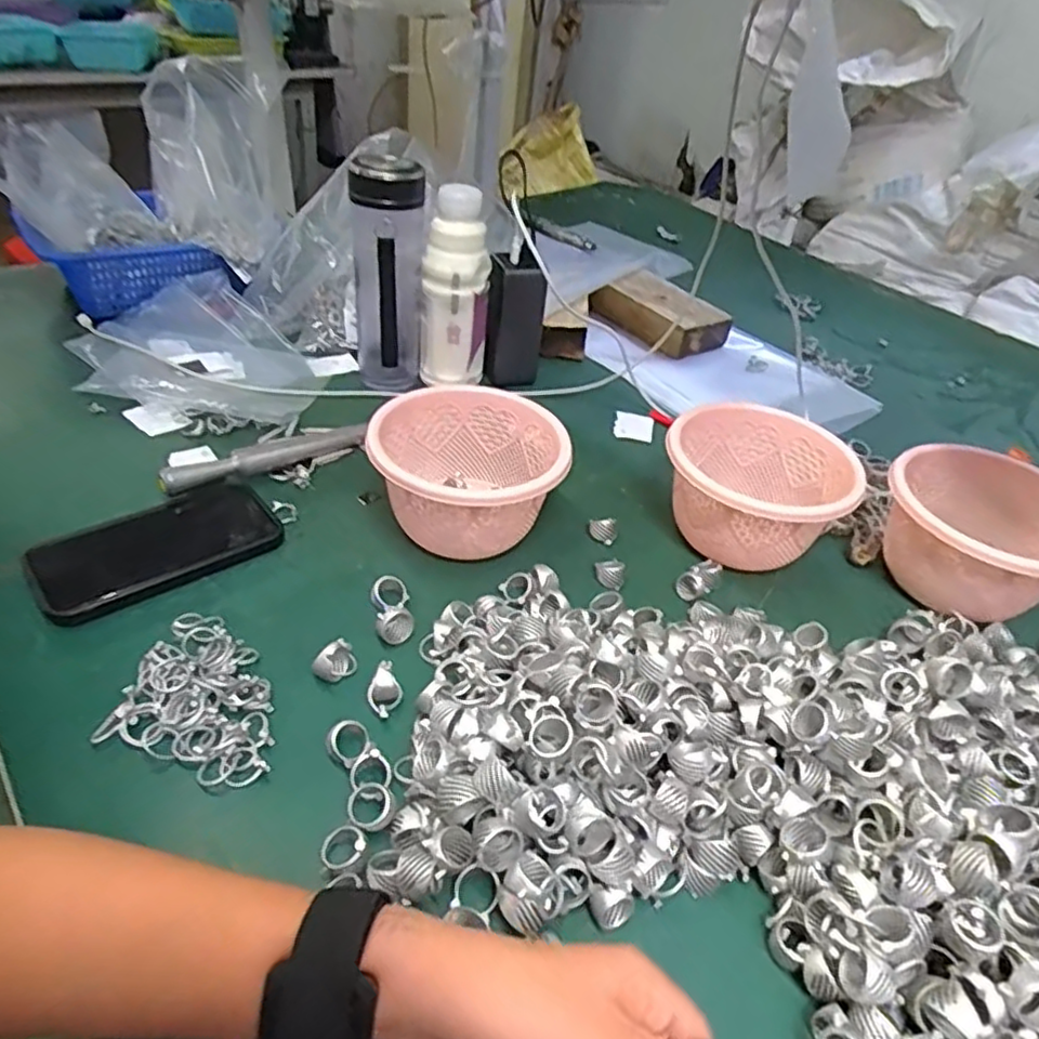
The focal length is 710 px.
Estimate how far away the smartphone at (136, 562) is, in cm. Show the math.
Edge pixels: (32, 594), (269, 507)
Physical size across the line of sight ≈ 18.1 cm
Apparent size = √((269 - 32)² + (594 - 507)²) = 252 px
Distance = focal length · physical size / apparent size = 710 · 18.1 / 252 = 51.0 cm
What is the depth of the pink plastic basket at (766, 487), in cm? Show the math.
Edge pixels: (671, 486), (866, 486)
Physical size across the line of sight ≈ 16.1 cm
Apparent size = 866 - 671 = 195 px
Distance = focal length · physical size / apparent size = 710 · 16.1 / 195 = 58.6 cm
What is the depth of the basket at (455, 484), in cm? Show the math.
Edge pixels: (363, 448), (572, 448)
Physical size across the line of sight ≈ 16.3 cm
Apparent size = 572 - 363 = 209 px
Distance = focal length · physical size / apparent size = 710 · 16.3 / 209 = 55.4 cm
